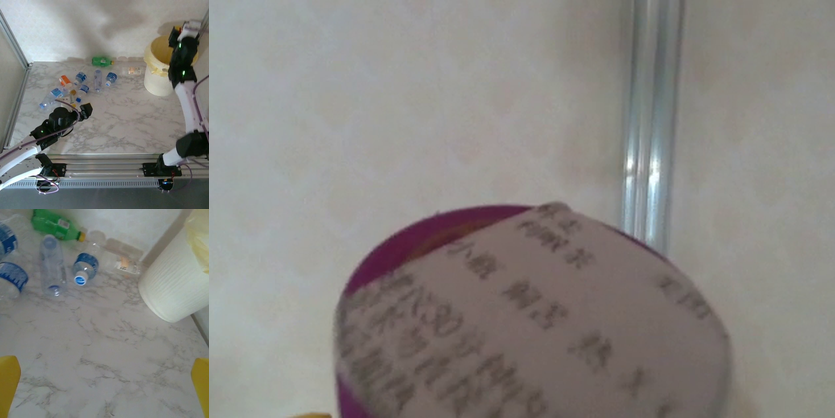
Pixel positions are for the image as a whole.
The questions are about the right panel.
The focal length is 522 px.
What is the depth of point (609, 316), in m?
0.062
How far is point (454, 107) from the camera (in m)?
0.386
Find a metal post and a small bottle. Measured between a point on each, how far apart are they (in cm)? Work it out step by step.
Metal post: at (653, 69), depth ≈ 41.5 cm
Small bottle: at (531, 386), depth ≈ 5.5 cm
Difference across the image ≈ 20.6 cm
Depth difference = 41.5 − 5.5 = 36.0 cm
Straight-line distance = √(difference across the image² + depth difference²) = √(20.6² + 36.0²) = 41.5 cm
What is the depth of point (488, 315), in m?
0.062
